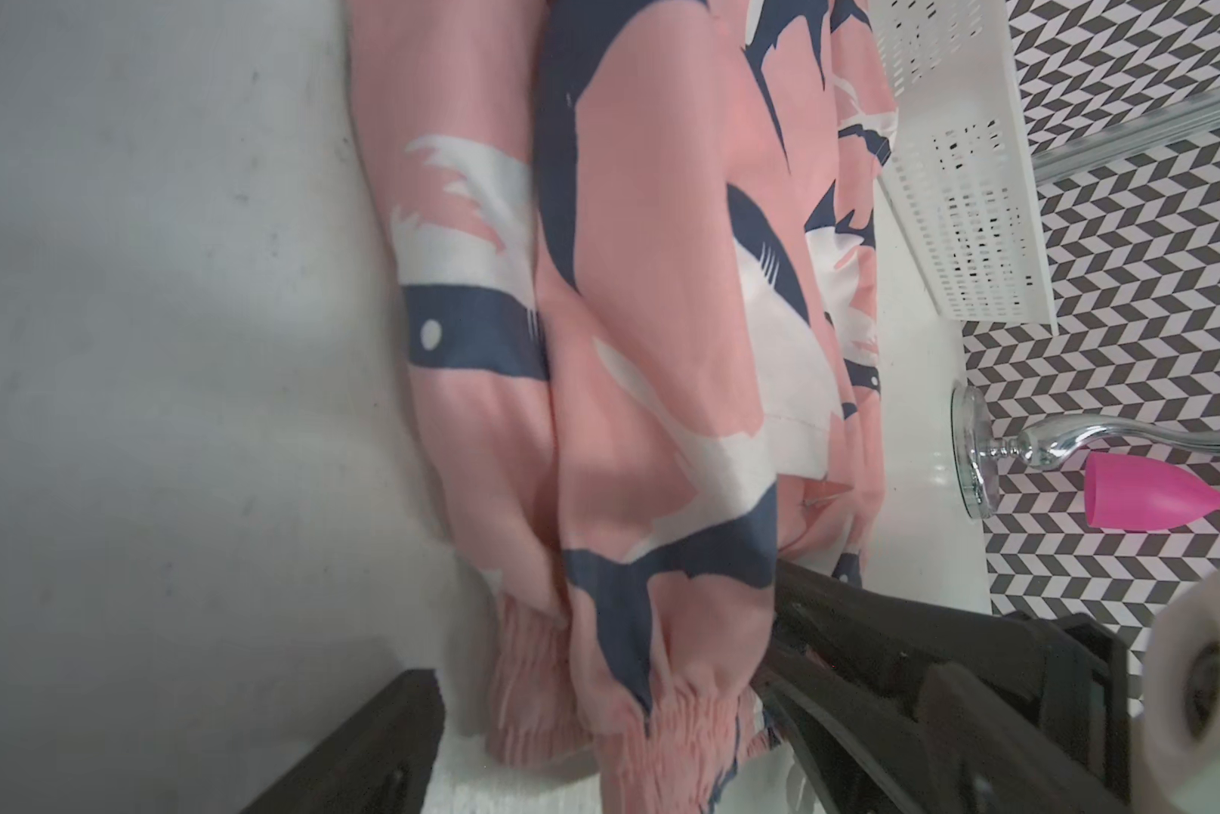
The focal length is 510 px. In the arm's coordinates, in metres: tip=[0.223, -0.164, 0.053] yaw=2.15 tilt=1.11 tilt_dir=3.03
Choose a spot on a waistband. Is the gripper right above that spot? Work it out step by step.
Waistband: pixel (540, 701)
Spot straight below the gripper: (615, 663)
Offset right in the image: about -0.001 m
Offset up in the image: about -0.009 m
Image right, in the arm's axes = (cos(yaw), sin(yaw)) = (cos(2.15), sin(2.15)) = (-0.547, 0.837)
Image up, in the arm's axes = (-sin(yaw), cos(yaw)) = (-0.837, -0.547)
Move = offset right * image right + offset up * image up = -0.001 * (-0.547, 0.837) + (-0.009) * (-0.837, -0.547) = (0.008, 0.004) m
Target = tip + move = (0.223, -0.164) + (0.008, 0.004) = (0.231, -0.160) m
Length of the move = sqrt(0.008^2 + 0.004^2) = 0.009 m
Lined up (within 0.02 m)? 0.009 < 0.02, so yes
